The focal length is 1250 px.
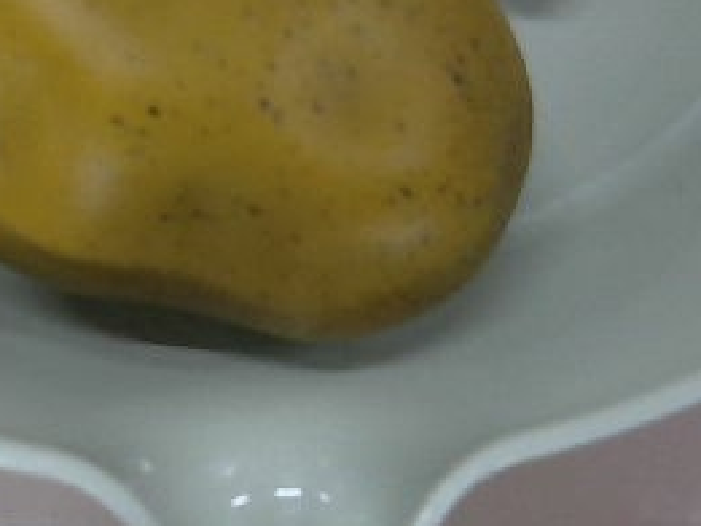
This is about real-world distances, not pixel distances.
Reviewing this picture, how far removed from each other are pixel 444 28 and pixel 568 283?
0.151 feet

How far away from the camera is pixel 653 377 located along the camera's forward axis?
15.1cm

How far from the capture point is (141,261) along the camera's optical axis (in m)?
0.138

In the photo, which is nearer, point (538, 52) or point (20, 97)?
point (20, 97)

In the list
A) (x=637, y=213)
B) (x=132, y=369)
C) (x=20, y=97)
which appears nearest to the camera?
(x=20, y=97)

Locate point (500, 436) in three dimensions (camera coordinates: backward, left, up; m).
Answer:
(-0.145, -0.017, -0.020)

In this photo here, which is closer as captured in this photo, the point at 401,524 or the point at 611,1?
the point at 401,524

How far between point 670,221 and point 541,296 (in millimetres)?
22

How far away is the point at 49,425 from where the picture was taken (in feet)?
0.471

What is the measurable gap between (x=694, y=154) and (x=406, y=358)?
0.191ft

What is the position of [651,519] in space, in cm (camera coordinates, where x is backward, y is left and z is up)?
(-54.0, -12.5, -10.8)

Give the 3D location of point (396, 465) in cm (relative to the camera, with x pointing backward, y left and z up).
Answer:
(-14.5, -0.5, -2.3)

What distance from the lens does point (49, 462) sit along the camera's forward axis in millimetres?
139

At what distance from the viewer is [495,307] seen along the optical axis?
17.6 centimetres

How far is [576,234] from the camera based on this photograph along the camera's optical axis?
0.189 metres

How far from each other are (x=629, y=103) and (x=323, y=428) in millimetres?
79

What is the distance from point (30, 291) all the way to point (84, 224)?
0.040 m

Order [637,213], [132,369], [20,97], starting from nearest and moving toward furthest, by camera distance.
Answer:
[20,97], [132,369], [637,213]

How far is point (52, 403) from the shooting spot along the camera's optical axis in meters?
0.148

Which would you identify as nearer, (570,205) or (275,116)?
(275,116)

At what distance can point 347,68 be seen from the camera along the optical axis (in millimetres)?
141

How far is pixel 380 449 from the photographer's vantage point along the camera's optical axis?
0.483 ft

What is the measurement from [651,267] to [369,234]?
0.051 m
